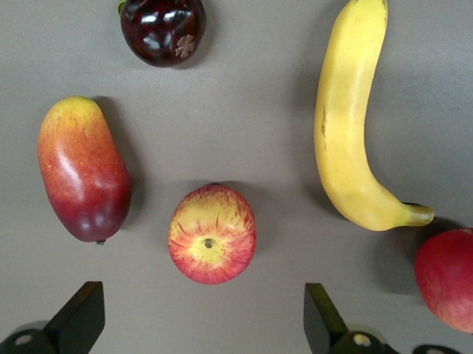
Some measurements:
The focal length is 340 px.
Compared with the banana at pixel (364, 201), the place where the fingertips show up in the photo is lower.
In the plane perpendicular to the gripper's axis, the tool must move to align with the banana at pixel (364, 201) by 11.6cm right and 3.2cm up.
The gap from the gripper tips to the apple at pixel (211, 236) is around 8.9cm.
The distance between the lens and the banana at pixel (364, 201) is 25.8cm.
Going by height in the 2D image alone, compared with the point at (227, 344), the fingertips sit higher.
